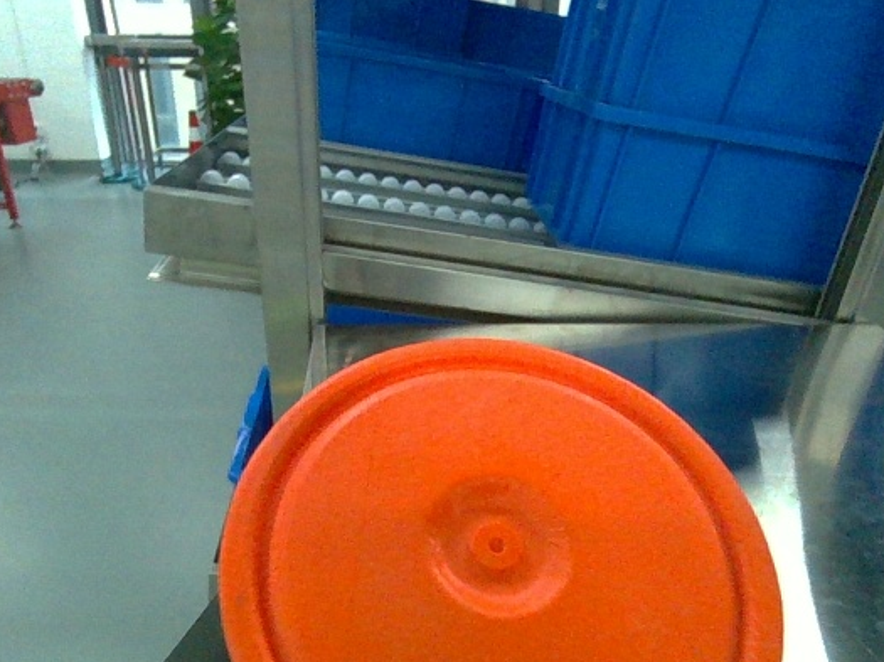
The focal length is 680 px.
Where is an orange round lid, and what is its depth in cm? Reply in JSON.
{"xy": [499, 587], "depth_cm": 6.4}
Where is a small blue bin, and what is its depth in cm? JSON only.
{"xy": [383, 98], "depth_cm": 113.1}
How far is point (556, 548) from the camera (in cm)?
6.5
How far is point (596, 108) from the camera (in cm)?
71.5
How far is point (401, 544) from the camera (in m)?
0.064
